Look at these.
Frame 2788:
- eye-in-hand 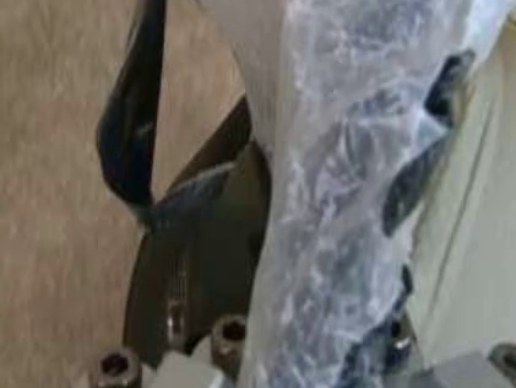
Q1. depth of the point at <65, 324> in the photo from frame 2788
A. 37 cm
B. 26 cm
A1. A

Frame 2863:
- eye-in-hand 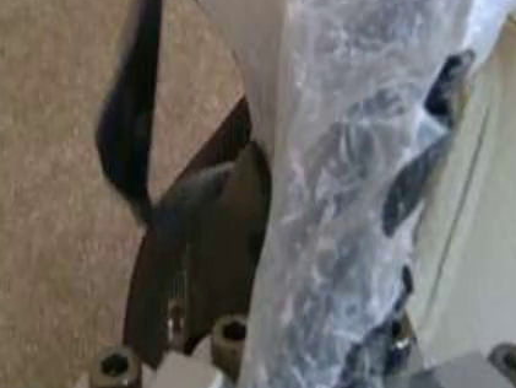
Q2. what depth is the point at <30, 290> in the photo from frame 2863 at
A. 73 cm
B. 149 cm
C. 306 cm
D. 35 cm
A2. D

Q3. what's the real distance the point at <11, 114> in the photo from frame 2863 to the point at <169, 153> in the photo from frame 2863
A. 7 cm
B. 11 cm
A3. B

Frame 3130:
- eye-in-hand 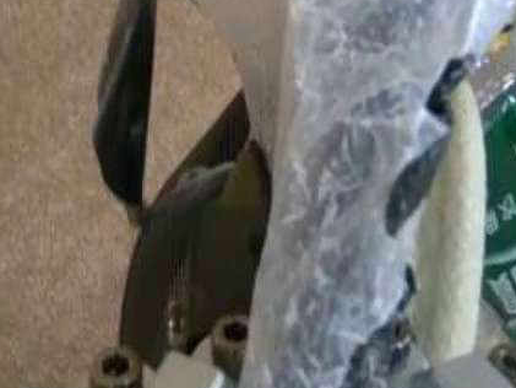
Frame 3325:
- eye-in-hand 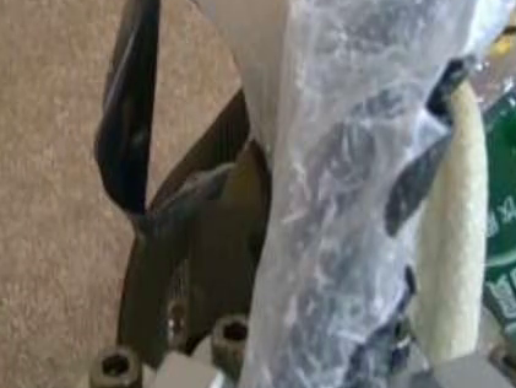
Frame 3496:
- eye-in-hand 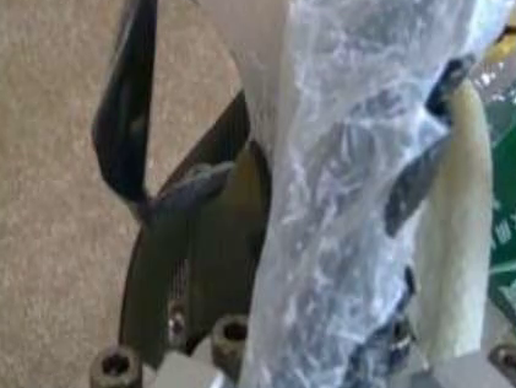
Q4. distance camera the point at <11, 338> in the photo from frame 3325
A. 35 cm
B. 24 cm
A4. A

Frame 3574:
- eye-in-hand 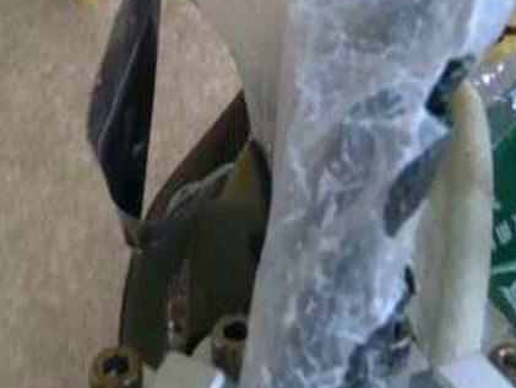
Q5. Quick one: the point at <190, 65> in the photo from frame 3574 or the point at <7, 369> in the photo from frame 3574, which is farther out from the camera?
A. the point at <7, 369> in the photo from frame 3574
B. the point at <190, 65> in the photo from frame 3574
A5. B

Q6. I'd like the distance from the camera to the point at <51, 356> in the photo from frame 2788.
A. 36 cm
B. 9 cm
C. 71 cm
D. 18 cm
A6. A

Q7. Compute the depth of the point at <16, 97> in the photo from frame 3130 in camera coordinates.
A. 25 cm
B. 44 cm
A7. B

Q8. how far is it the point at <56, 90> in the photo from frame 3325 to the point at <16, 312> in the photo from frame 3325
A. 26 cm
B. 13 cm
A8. B

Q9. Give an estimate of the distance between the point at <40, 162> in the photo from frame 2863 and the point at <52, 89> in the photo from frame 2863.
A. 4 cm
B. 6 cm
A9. A

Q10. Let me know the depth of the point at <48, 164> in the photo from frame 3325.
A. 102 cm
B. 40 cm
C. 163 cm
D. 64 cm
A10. B

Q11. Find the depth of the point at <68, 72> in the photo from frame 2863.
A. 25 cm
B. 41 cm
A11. B

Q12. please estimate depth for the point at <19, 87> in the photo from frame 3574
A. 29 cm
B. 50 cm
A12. B

